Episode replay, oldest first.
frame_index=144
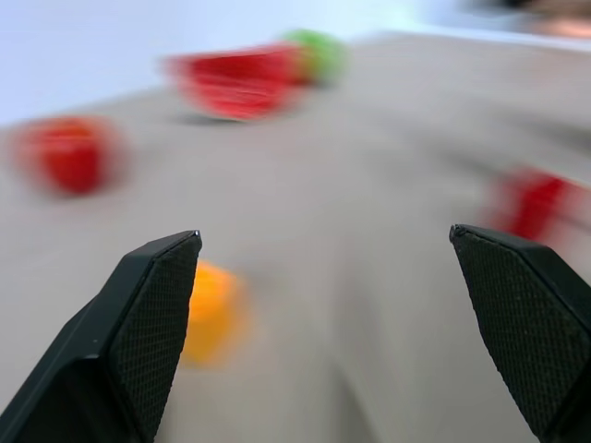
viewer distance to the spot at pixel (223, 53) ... 39.0 centimetres
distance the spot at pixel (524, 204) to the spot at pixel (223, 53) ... 32.9 centimetres
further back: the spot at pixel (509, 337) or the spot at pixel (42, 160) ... the spot at pixel (42, 160)
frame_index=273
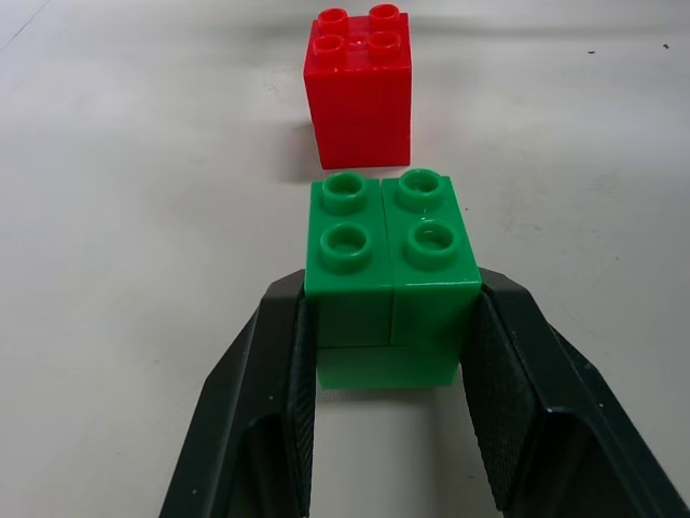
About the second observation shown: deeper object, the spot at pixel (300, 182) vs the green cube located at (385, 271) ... the spot at pixel (300, 182)
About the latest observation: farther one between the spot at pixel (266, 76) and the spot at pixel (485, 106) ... the spot at pixel (266, 76)
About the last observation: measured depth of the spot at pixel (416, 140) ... 14.4 centimetres
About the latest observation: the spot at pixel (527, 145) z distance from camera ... 13.7 centimetres
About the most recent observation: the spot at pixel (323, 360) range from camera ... 9.1 centimetres
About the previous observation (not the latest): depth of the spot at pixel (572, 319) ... 5.9 centimetres
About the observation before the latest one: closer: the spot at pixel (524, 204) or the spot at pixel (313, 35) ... the spot at pixel (524, 204)
